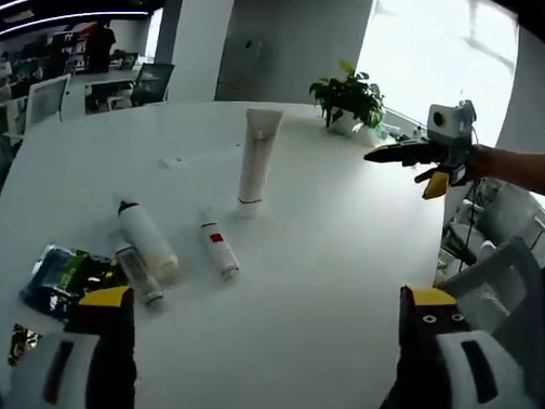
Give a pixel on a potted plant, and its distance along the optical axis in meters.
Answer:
(350, 103), 0.955 meters

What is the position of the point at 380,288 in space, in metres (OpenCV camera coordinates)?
(0.172, 0.137, 0.320)

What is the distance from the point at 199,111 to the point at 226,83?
10.027 feet

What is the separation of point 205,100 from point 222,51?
725mm

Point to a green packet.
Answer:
(69, 278)

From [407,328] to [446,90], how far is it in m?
2.58

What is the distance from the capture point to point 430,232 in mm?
488

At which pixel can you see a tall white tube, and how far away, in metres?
(255,158), 0.335 metres

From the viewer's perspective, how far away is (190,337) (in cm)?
20.9

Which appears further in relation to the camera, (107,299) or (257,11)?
(257,11)

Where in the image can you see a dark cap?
(127, 205)

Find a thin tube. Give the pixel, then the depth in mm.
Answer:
[138, 275], 224 mm

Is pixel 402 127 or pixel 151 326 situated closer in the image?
pixel 151 326

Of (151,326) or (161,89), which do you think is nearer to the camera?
(151,326)

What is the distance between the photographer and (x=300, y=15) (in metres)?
2.24

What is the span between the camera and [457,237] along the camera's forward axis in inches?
47.40

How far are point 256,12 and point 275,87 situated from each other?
1.35 metres

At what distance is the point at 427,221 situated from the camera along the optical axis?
53.2 cm

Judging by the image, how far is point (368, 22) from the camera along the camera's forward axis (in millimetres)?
1794

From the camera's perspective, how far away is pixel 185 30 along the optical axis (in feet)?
6.47

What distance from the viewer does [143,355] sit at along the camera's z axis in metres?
0.17

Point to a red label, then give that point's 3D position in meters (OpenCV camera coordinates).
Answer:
(216,239), at (-0.075, 0.048, 0.302)

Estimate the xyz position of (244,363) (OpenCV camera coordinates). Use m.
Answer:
(-0.028, 0.170, 0.200)
